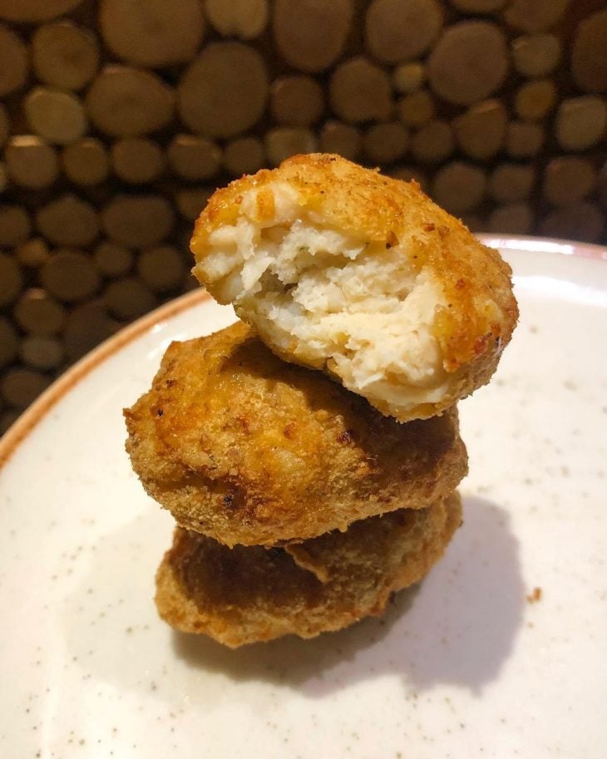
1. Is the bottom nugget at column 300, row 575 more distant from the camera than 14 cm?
yep
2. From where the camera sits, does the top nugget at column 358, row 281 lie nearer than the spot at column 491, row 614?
yep
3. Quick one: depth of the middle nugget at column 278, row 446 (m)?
0.166
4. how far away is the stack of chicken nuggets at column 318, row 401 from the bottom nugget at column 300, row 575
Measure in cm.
3.7
